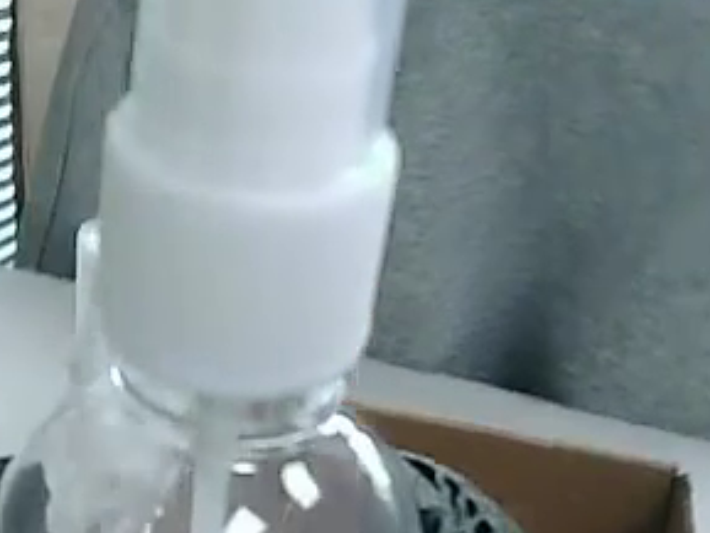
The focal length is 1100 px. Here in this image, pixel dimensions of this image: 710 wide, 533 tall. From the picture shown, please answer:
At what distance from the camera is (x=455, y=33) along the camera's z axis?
0.46 metres

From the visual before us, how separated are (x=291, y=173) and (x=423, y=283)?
1.365ft

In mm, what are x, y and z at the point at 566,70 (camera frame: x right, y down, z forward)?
(82, -77, 453)

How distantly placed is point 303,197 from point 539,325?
422mm

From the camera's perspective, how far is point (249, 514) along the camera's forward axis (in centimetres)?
9.4

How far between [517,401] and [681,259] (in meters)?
0.09

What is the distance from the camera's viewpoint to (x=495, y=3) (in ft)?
1.49

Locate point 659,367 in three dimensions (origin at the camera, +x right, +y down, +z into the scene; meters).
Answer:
(0.126, 0.042, 0.481)

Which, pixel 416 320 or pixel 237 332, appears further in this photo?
pixel 416 320

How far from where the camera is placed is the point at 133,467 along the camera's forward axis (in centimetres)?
9.4

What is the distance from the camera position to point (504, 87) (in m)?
0.46

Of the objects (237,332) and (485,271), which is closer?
(237,332)

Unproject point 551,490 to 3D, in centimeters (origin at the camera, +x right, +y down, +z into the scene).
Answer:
(6.2, 7.1, 36.0)

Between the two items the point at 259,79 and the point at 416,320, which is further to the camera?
the point at 416,320

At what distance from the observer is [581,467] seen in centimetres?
35.7

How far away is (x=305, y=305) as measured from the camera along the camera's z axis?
0.09 meters

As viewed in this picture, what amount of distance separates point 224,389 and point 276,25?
2.9 cm

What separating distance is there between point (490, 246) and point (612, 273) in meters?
0.05

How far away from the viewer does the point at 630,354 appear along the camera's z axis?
0.48 meters

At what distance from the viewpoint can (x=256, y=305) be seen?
8.4 cm
